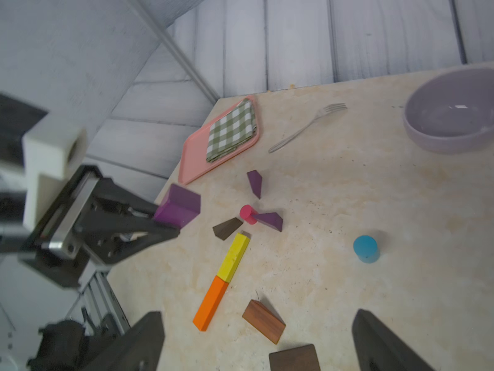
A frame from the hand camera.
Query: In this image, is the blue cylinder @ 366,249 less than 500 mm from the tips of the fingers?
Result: yep
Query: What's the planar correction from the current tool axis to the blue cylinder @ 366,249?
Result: right 138 mm / down 91 mm
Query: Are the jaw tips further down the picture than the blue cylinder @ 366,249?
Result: yep
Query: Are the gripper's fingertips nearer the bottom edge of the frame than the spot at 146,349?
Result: nope
